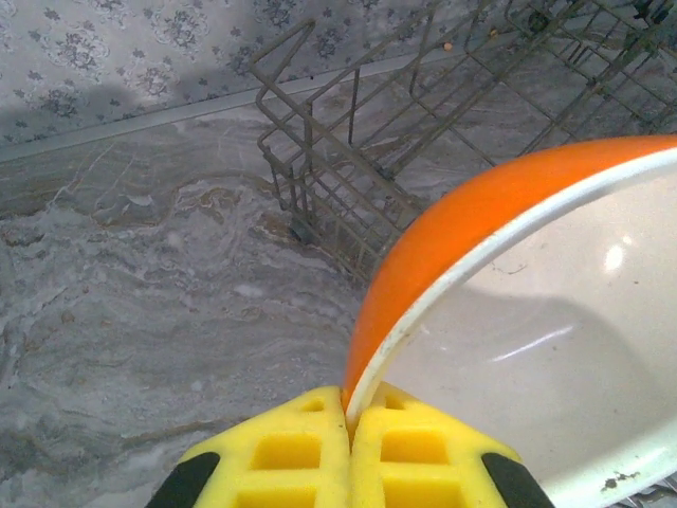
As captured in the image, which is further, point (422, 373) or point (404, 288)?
point (422, 373)

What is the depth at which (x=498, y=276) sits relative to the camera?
0.425 feet

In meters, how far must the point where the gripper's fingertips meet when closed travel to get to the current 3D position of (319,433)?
0.03

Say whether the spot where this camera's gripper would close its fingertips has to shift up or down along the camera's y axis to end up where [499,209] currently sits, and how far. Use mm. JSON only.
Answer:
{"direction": "up", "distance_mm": 43}

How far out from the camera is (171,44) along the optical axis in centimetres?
48.7

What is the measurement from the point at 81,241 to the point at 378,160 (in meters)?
0.37

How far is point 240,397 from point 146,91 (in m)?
0.40

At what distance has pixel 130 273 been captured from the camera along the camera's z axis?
47.5 centimetres

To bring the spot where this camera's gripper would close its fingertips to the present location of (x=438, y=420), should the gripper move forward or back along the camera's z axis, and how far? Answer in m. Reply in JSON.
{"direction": "back", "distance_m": 0.021}

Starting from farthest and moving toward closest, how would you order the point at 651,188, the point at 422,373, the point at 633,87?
1. the point at 633,87
2. the point at 422,373
3. the point at 651,188

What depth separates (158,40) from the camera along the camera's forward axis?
0.47 meters

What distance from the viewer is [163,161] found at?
0.53 meters

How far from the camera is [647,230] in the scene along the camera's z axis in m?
0.11

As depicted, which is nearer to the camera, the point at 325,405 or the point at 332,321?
the point at 325,405

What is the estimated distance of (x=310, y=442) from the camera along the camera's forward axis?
0.07 meters

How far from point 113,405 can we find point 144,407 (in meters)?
0.03

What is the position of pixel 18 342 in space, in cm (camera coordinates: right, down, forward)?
(-35.2, 9.5, 44.5)

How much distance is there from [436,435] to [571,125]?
61.6cm

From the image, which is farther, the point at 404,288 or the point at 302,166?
the point at 302,166

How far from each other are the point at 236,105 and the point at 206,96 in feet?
0.16

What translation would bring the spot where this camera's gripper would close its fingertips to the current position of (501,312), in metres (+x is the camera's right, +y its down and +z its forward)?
(0.050, -0.016, 0.042)

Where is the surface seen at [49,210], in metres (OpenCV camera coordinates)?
(-0.357, -0.054, 0.498)

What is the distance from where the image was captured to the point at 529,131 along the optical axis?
559 millimetres

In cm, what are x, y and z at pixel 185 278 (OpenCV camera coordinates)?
(-18.1, 2.8, 47.5)

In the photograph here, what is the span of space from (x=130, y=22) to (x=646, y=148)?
52.7 centimetres

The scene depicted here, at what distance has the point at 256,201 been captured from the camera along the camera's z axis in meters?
0.51

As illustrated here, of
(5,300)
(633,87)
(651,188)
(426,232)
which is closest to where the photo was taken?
(426,232)
